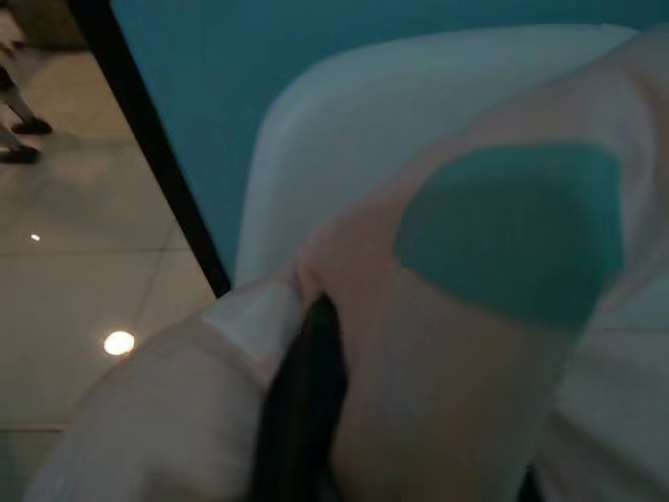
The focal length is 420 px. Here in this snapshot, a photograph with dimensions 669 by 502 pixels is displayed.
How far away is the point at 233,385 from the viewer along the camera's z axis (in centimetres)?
7.7

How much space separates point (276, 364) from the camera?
81mm

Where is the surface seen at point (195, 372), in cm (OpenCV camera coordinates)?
(-2.6, 2.4, 7.9)

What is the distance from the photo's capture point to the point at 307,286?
10.0 cm

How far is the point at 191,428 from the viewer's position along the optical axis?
74 mm

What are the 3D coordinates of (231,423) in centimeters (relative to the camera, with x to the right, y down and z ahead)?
(-1.8, 3.0, 7.3)

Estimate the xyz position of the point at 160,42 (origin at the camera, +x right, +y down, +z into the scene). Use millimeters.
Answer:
(-100, -117, 242)

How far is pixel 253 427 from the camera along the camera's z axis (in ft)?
0.235

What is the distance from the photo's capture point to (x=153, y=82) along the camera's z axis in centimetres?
26.0

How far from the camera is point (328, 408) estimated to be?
67 mm

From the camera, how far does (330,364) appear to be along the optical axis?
0.242 ft

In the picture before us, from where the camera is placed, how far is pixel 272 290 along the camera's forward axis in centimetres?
9.9

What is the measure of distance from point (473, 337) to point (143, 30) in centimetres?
25.4
